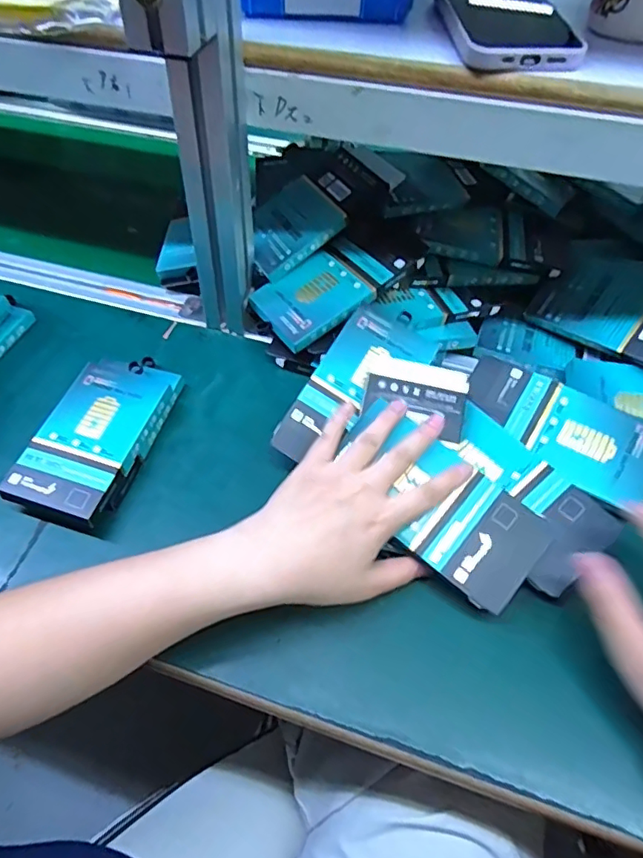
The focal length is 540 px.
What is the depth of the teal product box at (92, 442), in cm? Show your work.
Edge pixels: (149, 358), (54, 516)
Real size ~ 15.1 cm
Size in pixels = sqrt((149 - 54)**2 + (516 - 358)**2) = 184 px
Distance from the camera = focal length * real size / size in pixels = 540 * 15.1 / 184 = 44.3 cm
